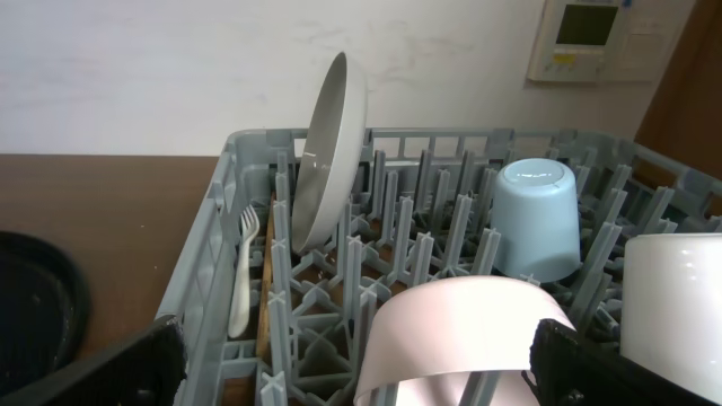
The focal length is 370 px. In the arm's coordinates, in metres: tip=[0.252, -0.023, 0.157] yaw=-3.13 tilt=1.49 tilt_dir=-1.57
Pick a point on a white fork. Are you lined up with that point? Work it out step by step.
White fork: at (249, 219)
Spot straight below the gripper: below the image
Error right in the image ≈ -0.109 m
Error up in the image ≈ 0.261 m
Image right, in the arm's axes = (cos(yaw), sin(yaw)) = (cos(-3.13), sin(-3.13)) = (-1.000, -0.012)
Image up, in the arm's axes = (-sin(yaw), cos(yaw)) = (0.012, -1.000)
Move = error right * image right + error up * image up = -0.109 * (-1.000, -0.012) + 0.261 * (0.012, -1.000) = (0.112, -0.260) m
Target = tip + move = (0.252, -0.023) + (0.112, -0.260) = (0.364, -0.283) m
Distance to move = sqrt(0.112^2 + (-0.260)^2) = 0.283 m
Lined up (within 0.02 m)? 0.283 >= 0.02, so no
